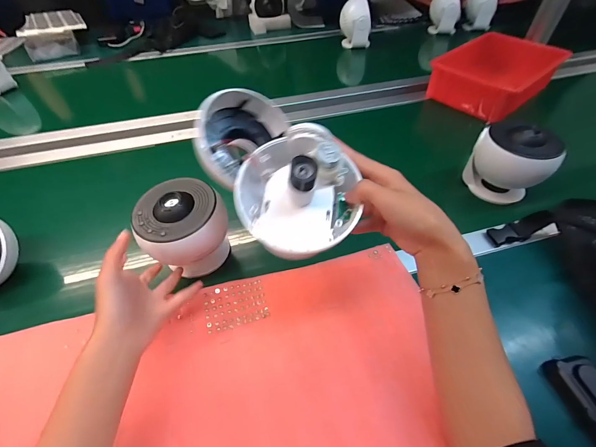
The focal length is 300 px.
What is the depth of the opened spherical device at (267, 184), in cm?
30.2
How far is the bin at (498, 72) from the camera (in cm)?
74.4
